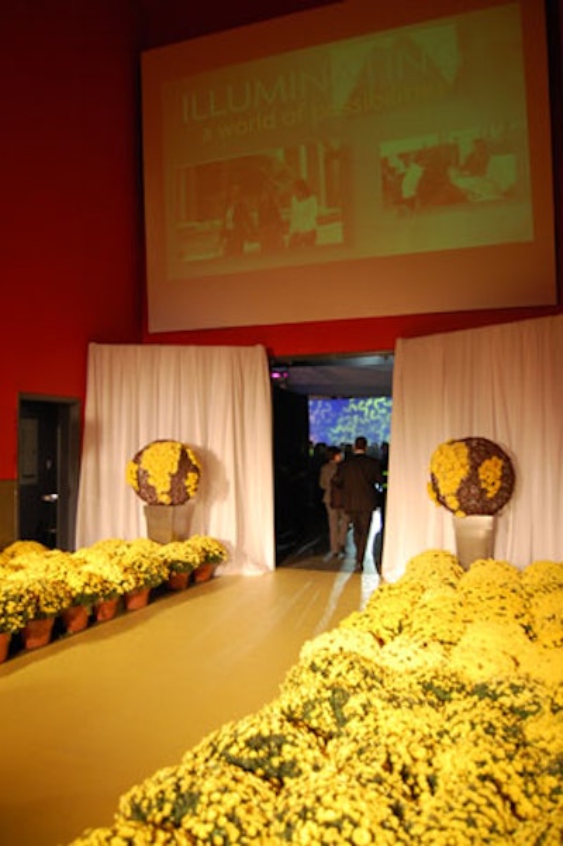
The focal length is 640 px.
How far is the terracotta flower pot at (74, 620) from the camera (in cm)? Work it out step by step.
Endpoints: (76, 605), (76, 633)
True span ≈ 20.7 cm
Span in the image = 633 − 605 = 28 px
Depth = focal length × true span / span in the image = 640 × 20.7 / 28 = 473.1 cm
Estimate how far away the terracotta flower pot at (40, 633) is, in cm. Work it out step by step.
Endpoints: (38, 619), (38, 649)
True span ≈ 20.8 cm
Span in the image = 649 − 619 = 30 px
Depth = focal length × true span / span in the image = 640 × 20.8 / 30 = 443.7 cm
